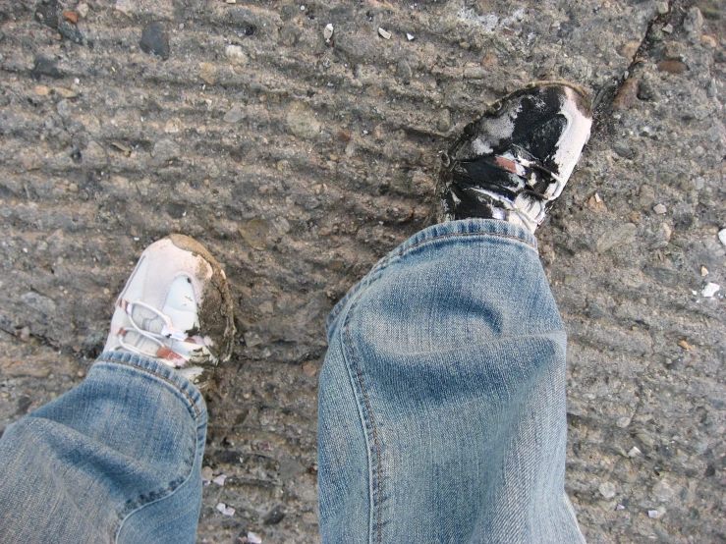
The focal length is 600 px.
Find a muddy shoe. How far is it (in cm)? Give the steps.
Location: (517, 156)
Edges: (438, 221), (586, 93)
Size in the image = sqrt((586 - 438)**2 + (221 - 93)**2) = 196 px
True size ~ 17.2 cm
Distance = focal length * true size / size in the image = 600 * 17.2 / 196 = 52.7 cm
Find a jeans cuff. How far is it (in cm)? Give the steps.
Location: (439, 235)
Edges: (325, 323), (518, 225)
Size in the image = sqrt((518 - 325)**2 + (323 - 225)**2) = 216 px
True size ~ 16.9 cm
Distance = focal length * true size / size in the image = 600 * 16.9 / 216 = 46.9 cm
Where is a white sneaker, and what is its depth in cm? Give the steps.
Location: (175, 307)
Edges: (173, 235), (182, 373)
Size in the image = sqrt((182 - 173)**2 + (373 - 235)**2) = 138 px
True size ~ 12.5 cm
Distance = focal length * true size / size in the image = 600 * 12.5 / 138 = 54.3 cm
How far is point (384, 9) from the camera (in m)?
0.52
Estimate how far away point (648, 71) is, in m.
0.53
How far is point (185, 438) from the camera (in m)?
0.49
